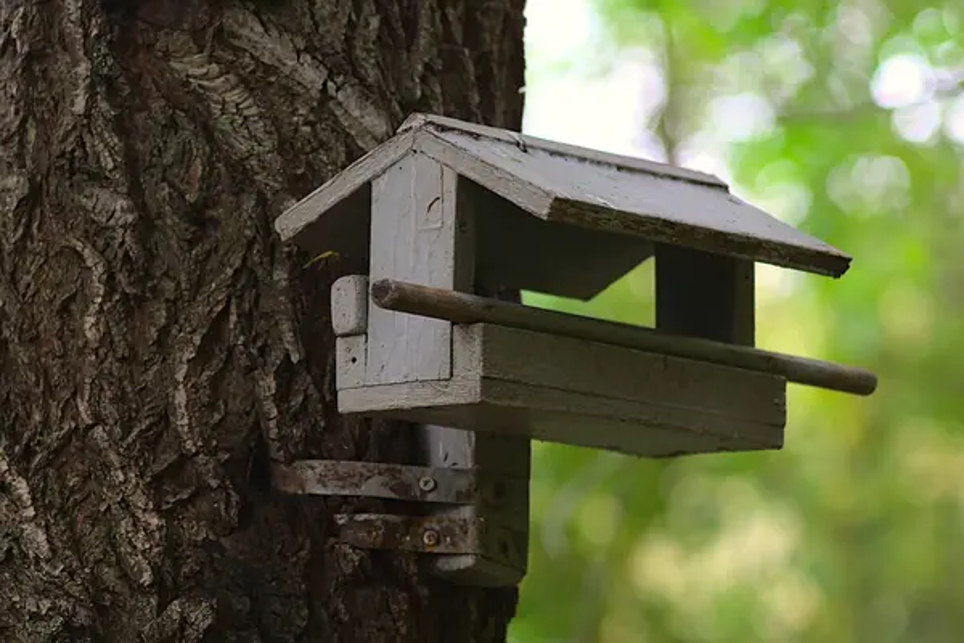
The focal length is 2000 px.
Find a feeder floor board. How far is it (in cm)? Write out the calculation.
Pixel: (587, 397)
Edges: (343, 378), (783, 410)
Size in the image = sqrt((783 - 343)**2 + (410 - 378)**2) = 441 px
Physical size ~ 25.4 cm
Depth = focal length * physical size / size in the image = 2000 * 25.4 / 441 = 115.2 cm
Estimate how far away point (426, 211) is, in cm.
112.2
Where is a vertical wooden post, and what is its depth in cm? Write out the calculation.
Pixel: (415, 259)
Edges: (407, 381), (421, 155)
Size in the image = sqrt((421 - 407)**2 + (381 - 155)**2) = 226 px
Physical size ~ 12.8 cm
Depth = focal length * physical size / size in the image = 2000 * 12.8 / 226 = 113.3 cm
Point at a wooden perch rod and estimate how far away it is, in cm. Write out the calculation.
Pixel: (612, 333)
Edges: (371, 290), (873, 381)
Size in the image = sqrt((873 - 371)**2 + (381 - 290)**2) = 510 px
Physical size ~ 29.1 cm
Depth = focal length * physical size / size in the image = 2000 * 29.1 / 510 = 114.1 cm
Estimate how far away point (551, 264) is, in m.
1.324
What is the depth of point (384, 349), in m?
1.140
